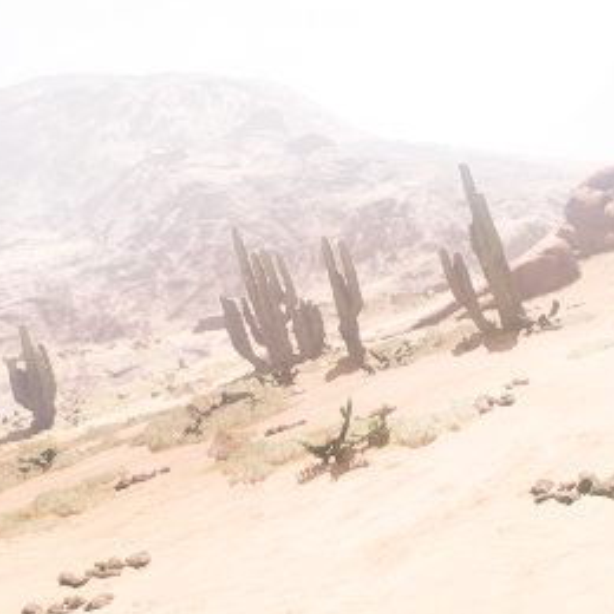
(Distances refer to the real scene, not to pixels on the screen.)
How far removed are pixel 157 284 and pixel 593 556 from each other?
6050 centimetres

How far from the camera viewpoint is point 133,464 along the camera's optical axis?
14.3m

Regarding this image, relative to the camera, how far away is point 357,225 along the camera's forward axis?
60.8 metres

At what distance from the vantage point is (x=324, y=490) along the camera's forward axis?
739cm

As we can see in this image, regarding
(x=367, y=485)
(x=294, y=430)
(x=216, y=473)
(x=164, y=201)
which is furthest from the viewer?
(x=164, y=201)

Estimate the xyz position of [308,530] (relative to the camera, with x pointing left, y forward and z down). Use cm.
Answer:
(-4, 622, 182)

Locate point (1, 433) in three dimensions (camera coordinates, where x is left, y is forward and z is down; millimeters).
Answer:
(12566, 33014, 5267)

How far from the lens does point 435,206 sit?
199 feet

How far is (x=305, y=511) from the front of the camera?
683 centimetres

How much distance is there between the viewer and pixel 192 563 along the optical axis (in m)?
6.35

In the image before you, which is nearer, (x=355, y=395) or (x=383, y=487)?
(x=383, y=487)

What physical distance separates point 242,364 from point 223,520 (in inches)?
1166

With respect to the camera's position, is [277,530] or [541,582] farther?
[277,530]

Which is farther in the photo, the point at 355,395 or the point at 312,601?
the point at 355,395

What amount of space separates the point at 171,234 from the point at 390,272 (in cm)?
2261

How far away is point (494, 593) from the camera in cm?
391

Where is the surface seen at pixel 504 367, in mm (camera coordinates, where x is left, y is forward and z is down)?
(-3137, 11660, 953)

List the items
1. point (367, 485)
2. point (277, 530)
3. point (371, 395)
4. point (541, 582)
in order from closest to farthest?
point (541, 582)
point (277, 530)
point (367, 485)
point (371, 395)

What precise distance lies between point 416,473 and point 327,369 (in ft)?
45.5

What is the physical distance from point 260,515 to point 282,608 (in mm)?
2627

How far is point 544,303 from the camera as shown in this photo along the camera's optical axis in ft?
66.8

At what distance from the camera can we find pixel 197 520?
786 cm

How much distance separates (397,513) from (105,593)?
7.50 ft
